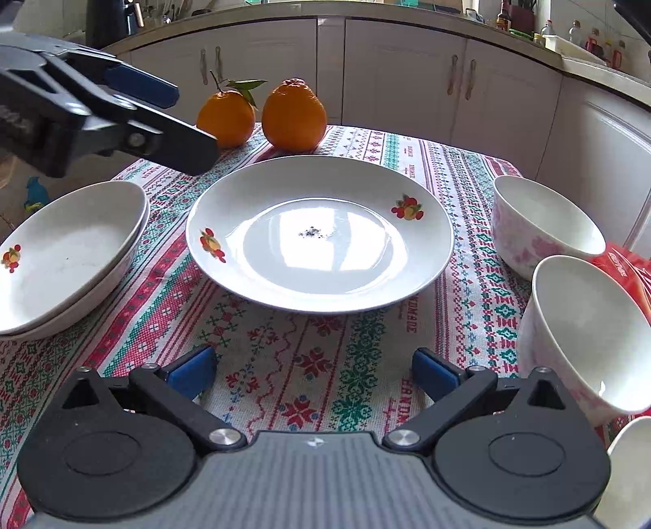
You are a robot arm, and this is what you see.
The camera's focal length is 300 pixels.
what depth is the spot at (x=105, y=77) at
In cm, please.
The depth is 12.3 cm.
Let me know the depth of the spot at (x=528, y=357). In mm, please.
The depth is 120 mm.
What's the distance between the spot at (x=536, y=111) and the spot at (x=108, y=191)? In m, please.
Somewhere around 1.160 m.
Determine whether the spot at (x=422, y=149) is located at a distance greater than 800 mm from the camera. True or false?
False.
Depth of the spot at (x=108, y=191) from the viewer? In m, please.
I'd say 0.222 m.
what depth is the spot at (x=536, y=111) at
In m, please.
Its depth is about 0.700 m.
